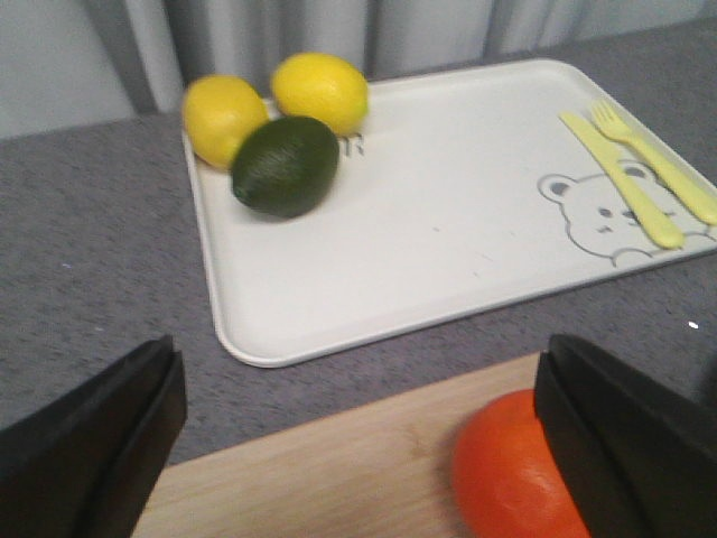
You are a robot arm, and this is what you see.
Question: What is the direct line distance between pixel (16, 95) and pixel (240, 467)? (in inches) Digits only.
Answer: 14.1

Question: Estimate depth: pixel (16, 95). (in inches) Digits only.
Answer: 17.3

Question: What's the distance to pixel (14, 27) from the camera position? (in inches) Digits only.
Answer: 15.9

Question: Could you work out the distance between pixel (14, 27) and pixel (202, 19)? (in inches) Digits only.
Answer: 5.6

Question: From where the camera stands, is pixel (202, 19) or pixel (291, 142) closer?
Answer: pixel (291, 142)

